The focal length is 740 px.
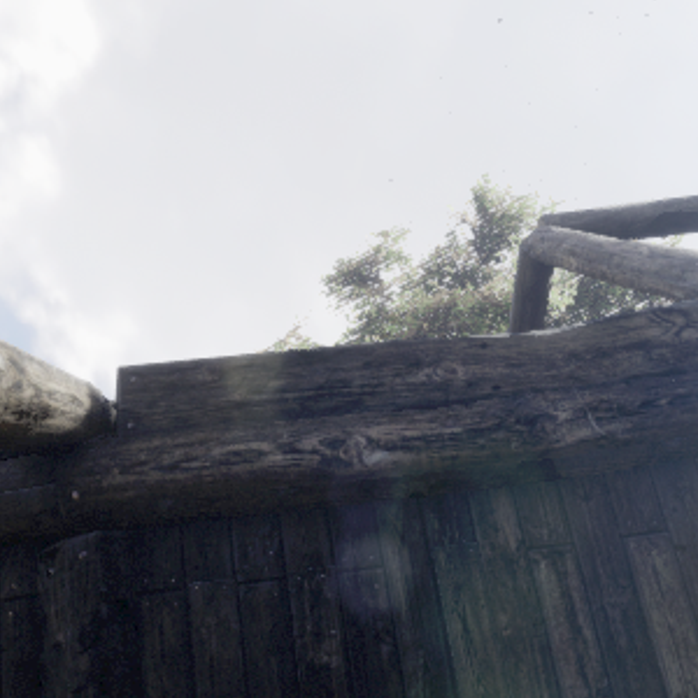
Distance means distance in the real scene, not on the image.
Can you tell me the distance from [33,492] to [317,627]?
4.90ft

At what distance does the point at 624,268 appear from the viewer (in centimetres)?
724

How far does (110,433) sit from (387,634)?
171 centimetres

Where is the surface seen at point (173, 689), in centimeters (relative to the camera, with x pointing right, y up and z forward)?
(-81, -157, 318)

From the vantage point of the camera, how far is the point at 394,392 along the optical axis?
3.89 m

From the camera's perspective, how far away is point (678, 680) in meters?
3.36

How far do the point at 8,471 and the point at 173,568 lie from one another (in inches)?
37.0

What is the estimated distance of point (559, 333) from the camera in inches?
160

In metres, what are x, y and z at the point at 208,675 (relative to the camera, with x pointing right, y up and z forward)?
(-0.65, -1.50, 3.20)

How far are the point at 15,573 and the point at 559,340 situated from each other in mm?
2995

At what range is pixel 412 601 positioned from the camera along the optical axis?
136 inches

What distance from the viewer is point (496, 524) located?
3.64m

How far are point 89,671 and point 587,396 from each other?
2752 mm

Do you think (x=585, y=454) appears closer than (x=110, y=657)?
No

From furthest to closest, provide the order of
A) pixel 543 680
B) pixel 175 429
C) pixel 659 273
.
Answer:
pixel 659 273 → pixel 175 429 → pixel 543 680

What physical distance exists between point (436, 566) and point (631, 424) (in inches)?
47.6

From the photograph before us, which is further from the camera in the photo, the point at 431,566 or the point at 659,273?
the point at 659,273

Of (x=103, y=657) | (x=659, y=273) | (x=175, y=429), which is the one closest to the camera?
(x=103, y=657)

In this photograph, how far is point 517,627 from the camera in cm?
343

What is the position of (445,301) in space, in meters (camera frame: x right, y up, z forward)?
(1.64, 0.73, 13.28)

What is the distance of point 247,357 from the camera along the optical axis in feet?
12.8

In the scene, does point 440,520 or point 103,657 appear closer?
point 103,657

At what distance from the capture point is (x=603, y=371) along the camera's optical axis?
3.98 metres
